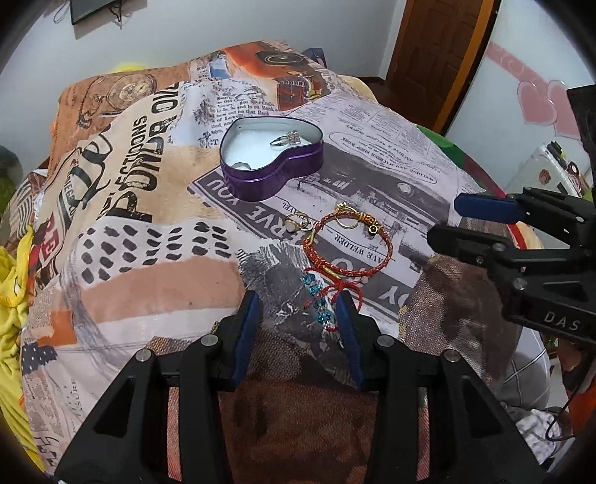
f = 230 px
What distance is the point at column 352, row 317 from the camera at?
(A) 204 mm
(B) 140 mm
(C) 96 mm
C
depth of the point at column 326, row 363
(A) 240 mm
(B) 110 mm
B
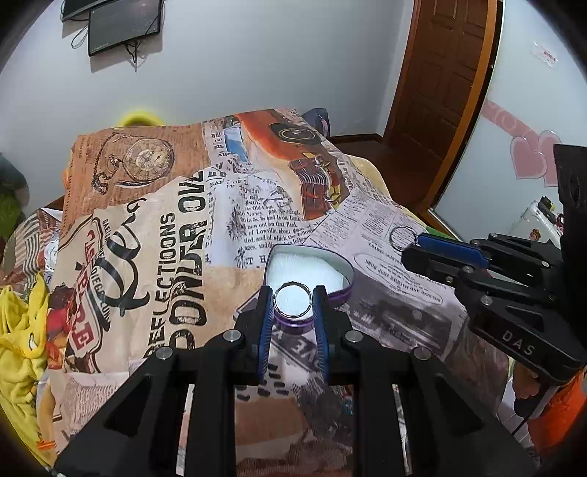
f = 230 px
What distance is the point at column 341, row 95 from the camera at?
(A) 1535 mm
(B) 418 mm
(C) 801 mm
A
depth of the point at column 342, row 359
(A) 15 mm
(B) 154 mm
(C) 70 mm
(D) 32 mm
C
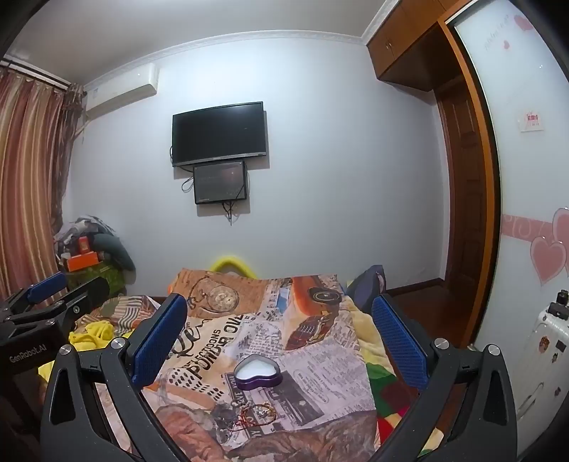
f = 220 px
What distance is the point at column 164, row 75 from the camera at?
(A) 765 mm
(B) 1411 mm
B
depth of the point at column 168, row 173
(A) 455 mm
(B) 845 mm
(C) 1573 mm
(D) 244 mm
C
